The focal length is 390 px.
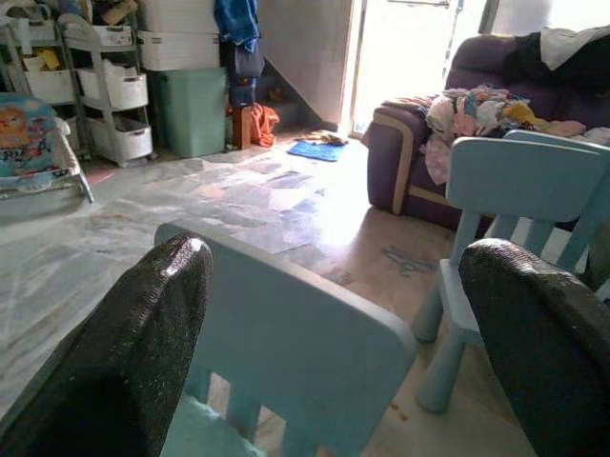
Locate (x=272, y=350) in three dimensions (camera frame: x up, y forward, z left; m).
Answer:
(-0.153, 0.469, 0.040)

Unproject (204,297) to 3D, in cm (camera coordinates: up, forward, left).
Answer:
(-1.8, 9.6, 2.5)

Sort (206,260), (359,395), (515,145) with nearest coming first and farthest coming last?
(206,260)
(359,395)
(515,145)

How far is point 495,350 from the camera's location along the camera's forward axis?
8.9 cm

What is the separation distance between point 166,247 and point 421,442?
3.539ft

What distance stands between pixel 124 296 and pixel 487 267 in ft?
0.253

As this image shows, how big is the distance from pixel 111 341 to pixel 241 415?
0.524m

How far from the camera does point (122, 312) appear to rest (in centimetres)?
6.5

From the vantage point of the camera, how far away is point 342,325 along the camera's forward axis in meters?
0.409

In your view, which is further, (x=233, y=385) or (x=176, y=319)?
(x=233, y=385)

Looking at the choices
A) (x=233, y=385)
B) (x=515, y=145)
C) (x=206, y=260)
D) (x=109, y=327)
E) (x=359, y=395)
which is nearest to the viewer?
(x=109, y=327)

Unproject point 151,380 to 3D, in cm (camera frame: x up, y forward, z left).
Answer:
(-2.7, 6.7, 2.7)

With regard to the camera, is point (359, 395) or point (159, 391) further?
point (359, 395)

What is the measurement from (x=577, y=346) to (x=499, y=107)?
195.6 cm

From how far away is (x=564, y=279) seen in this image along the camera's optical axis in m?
0.074

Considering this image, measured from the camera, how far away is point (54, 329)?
1.216 meters

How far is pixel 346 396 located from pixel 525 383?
381 millimetres

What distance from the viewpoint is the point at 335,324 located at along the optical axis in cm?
41.3

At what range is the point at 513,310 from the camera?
0.080 m

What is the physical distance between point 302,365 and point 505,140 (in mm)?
820

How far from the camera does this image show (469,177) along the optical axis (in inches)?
40.15

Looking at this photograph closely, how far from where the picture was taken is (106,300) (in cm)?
6.8

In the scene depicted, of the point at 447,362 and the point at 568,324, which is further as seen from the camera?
the point at 447,362
